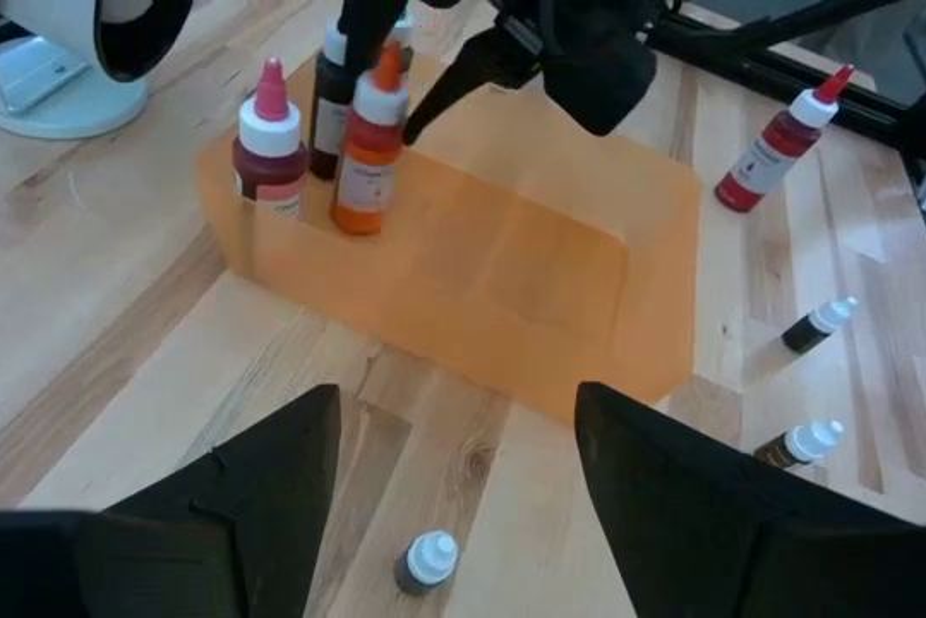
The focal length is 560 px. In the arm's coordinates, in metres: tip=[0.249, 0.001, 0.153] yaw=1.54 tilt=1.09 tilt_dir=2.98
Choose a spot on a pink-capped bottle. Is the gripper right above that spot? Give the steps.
Pink-capped bottle: at (268, 148)
Spot straight below the gripper: (338, 613)
Offset right in the picture ≈ -0.062 m
Offset up in the picture ≈ 0.163 m
Picture right, in the arm's axes = (cos(yaw), sin(yaw)) = (cos(1.54), sin(1.54)) = (0.031, 1.000)
Picture up, in the arm's axes = (-sin(yaw), cos(yaw)) = (-1.000, 0.031)
Move = offset right × picture right + offset up × picture up = -0.062 × (0.031, 1.000) + 0.163 × (-1.000, 0.031) = (-0.165, -0.057) m
New position = tip + move = (0.249, 0.001) + (-0.165, -0.057) = (0.084, -0.056) m
Distance to move = √((-0.165)² + (-0.057)²) = 0.175 m
Lined up (within 0.02 m)? 0.175 ≥ 0.02, so no
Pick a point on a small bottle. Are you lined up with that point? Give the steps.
Small bottle: at (791, 134)
Spot straight below the gripper: (338, 613)
Offset right in the picture ≈ 0.292 m
Offset up in the picture ≈ 0.315 m
Picture right, in the arm's axes = (cos(yaw), sin(yaw)) = (cos(1.54), sin(1.54)) = (0.031, 1.000)
Picture up, in the arm's axes = (-sin(yaw), cos(yaw)) = (-1.000, 0.031)
Move = offset right × picture right + offset up × picture up = 0.292 × (0.031, 1.000) + 0.315 × (-1.000, 0.031) = (-0.306, 0.302) m
New position = tip + move = (0.249, 0.001) + (-0.306, 0.302) = (-0.057, 0.303) m
Distance to move = √((-0.306)² + 0.302²) = 0.430 m
Lined up (within 0.02 m)? 0.430 ≥ 0.02, so no
